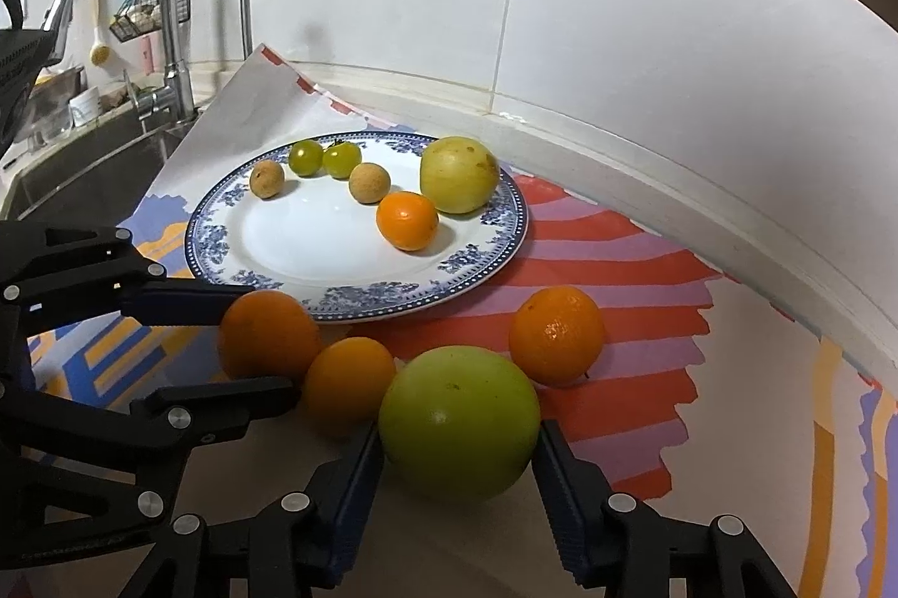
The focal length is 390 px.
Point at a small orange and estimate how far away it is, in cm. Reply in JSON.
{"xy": [558, 330], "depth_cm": 14.1}
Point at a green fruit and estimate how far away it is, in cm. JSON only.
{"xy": [460, 412], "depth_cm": 9.6}
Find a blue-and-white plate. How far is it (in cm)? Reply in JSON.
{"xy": [307, 243], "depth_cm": 20.7}
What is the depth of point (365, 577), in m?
0.10
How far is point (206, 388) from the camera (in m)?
0.10
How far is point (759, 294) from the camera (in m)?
0.21
